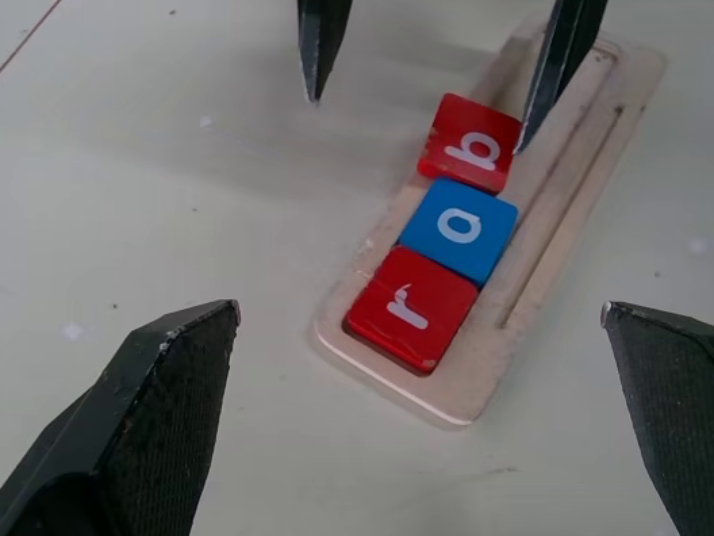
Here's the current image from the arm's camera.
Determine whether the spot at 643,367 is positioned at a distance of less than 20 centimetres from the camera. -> yes
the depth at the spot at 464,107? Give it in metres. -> 0.195 metres, roughly.
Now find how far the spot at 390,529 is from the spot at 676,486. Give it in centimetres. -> approx 8.7 centimetres
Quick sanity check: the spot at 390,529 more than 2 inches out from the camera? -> yes
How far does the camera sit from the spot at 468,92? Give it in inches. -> Close to 8.3 inches.
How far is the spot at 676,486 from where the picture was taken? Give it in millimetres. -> That's 76 millimetres.
